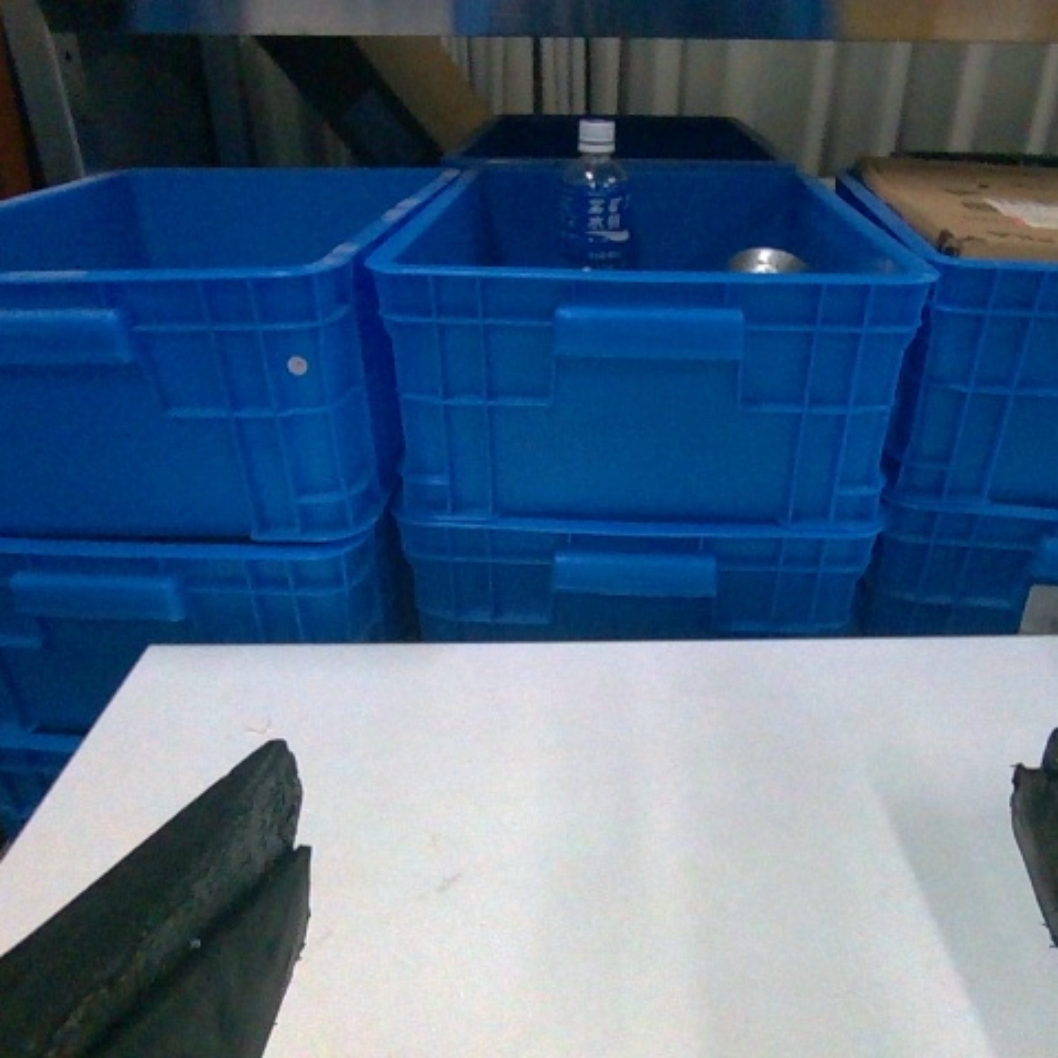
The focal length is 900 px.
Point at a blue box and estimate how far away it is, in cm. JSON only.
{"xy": [677, 386], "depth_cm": 51.3}
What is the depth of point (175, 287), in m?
0.45
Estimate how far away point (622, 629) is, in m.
0.60
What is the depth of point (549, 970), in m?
0.35
